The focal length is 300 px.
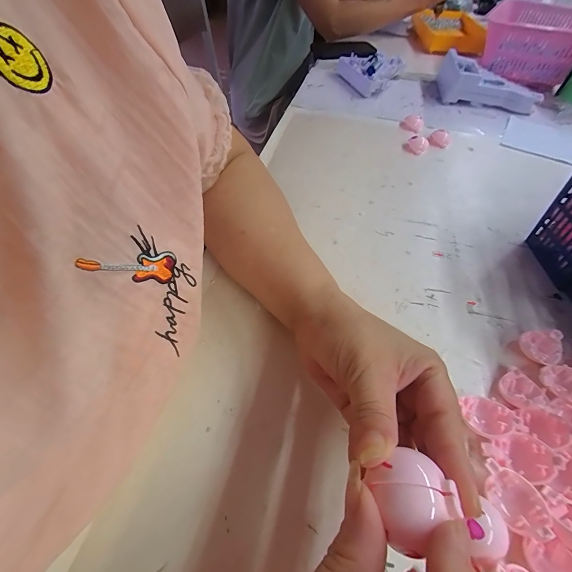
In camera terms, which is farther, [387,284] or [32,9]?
[387,284]

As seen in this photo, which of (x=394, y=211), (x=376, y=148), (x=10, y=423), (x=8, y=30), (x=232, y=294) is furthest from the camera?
(x=376, y=148)

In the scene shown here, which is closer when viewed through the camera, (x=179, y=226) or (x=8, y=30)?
(x=8, y=30)

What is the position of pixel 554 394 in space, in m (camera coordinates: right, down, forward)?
(0.198, 0.080, 0.223)

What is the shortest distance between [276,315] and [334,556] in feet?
0.492

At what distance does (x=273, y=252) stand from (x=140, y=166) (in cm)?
10.3

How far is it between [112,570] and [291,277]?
0.196 metres

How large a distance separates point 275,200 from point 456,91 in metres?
0.500

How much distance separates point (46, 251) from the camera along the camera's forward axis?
14.1 centimetres

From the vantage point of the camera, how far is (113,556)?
168mm

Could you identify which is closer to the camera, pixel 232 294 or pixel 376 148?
pixel 232 294

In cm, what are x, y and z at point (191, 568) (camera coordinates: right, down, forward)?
(-5.2, 15.5, 16.6)

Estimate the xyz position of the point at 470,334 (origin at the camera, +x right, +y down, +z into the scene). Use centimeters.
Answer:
(16.2, 4.3, 26.6)

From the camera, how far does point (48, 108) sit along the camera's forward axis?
5.41 inches

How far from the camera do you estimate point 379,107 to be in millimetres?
558

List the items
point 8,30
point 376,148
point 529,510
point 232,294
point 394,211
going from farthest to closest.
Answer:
point 376,148 → point 394,211 → point 232,294 → point 529,510 → point 8,30

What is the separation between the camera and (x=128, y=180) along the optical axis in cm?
17.9

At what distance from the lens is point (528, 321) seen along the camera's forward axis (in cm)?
27.7

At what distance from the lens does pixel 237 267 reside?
25.8cm

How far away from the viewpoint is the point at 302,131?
48.2 centimetres

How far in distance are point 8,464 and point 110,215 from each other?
0.138 m

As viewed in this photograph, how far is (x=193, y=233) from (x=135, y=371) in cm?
10.1

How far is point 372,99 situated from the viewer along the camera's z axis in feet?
1.877
